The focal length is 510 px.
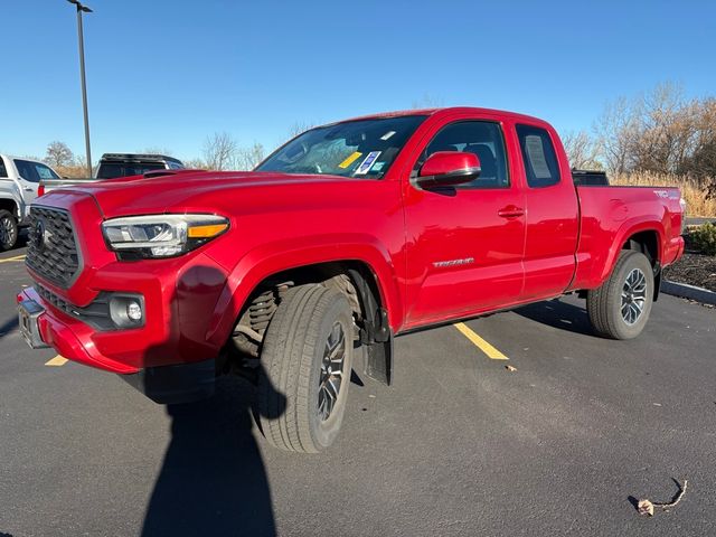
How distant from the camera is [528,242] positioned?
3.89 m

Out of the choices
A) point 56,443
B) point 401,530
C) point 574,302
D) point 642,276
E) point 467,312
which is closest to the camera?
point 401,530

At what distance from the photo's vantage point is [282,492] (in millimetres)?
2506

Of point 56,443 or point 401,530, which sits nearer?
point 401,530

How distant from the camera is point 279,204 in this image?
8.25 feet

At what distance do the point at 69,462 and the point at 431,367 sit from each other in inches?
105

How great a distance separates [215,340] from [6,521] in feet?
3.99

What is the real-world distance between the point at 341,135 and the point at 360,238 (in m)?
1.42

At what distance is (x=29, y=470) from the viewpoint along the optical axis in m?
2.64

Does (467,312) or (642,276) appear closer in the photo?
(467,312)

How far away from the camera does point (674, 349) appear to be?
4.91 m

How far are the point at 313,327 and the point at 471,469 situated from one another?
116 centimetres

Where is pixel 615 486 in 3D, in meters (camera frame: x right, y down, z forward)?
(1.32, 1.12, 2.60)

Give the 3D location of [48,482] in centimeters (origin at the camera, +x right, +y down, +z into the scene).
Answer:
(-155, 108, 254)

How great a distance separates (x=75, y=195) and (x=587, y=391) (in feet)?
12.0

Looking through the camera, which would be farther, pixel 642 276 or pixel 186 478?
pixel 642 276

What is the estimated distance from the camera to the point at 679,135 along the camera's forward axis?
121 feet

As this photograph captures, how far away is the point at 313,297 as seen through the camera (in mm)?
2715

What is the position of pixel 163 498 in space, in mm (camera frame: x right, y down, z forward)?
(-937, 1110, 2447)

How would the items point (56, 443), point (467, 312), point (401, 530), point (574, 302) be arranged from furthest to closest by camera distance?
point (574, 302)
point (467, 312)
point (56, 443)
point (401, 530)

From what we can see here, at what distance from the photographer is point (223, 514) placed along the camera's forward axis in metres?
2.34

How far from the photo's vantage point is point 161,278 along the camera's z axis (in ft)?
6.99

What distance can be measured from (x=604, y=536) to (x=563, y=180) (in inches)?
114
